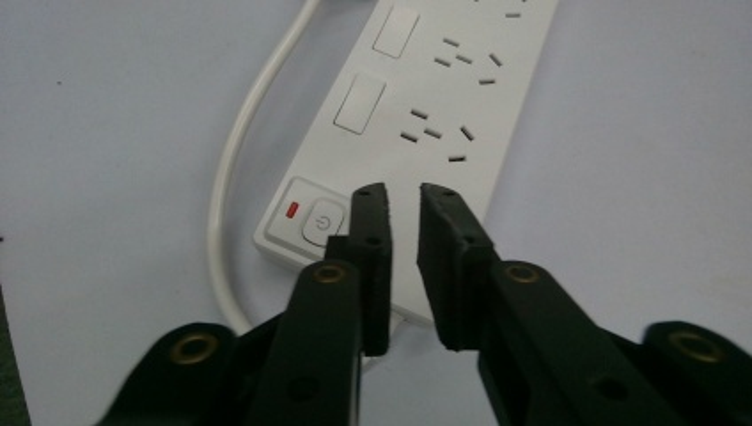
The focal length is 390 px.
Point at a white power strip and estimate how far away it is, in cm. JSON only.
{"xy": [414, 125], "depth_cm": 17.2}
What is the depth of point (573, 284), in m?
0.183
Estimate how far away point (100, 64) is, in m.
0.195
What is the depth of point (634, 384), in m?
0.051
